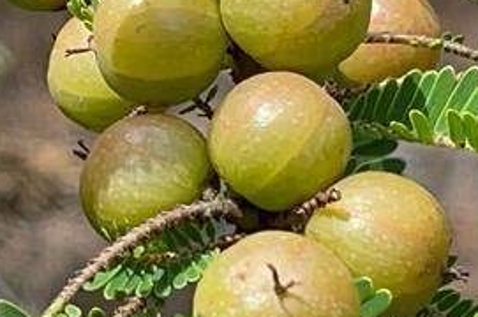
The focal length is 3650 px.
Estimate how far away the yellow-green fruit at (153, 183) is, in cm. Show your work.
Opposite edges: (80, 197), (205, 138)
True size ≈ 2.2 cm
Size in the image = √((205 - 80)² + (197 - 138)²) = 138 px
Distance from the camera = focal length × true size / size in the image = 3650 × 2.2 / 138 = 58.2 cm
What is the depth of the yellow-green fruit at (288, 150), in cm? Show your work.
Opposite edges: (207, 141), (352, 141)
True size ≈ 2.2 cm
Size in the image = 352 - 207 = 145 px
Distance from the camera = focal length × true size / size in the image = 3650 × 2.2 / 145 = 55.4 cm
